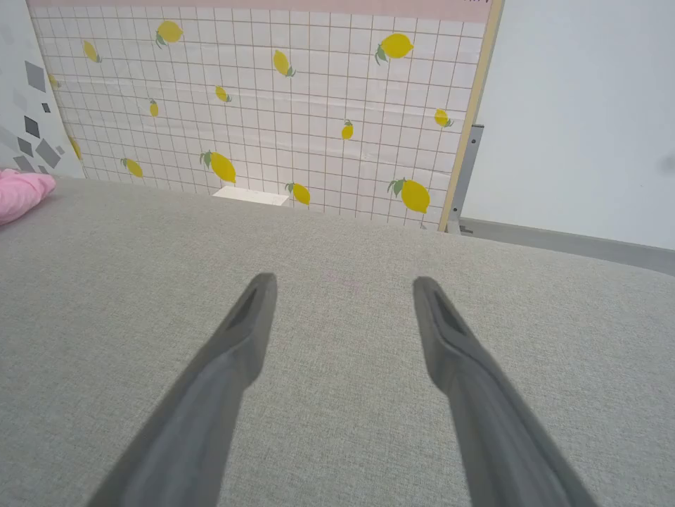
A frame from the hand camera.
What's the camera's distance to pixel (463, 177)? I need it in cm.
About 106.2 cm

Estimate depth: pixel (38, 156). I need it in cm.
About 121.5 cm

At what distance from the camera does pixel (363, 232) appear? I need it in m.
About 0.461 m

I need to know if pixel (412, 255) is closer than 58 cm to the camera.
Yes

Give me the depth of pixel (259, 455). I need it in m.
About 0.223 m

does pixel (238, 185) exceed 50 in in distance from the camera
No

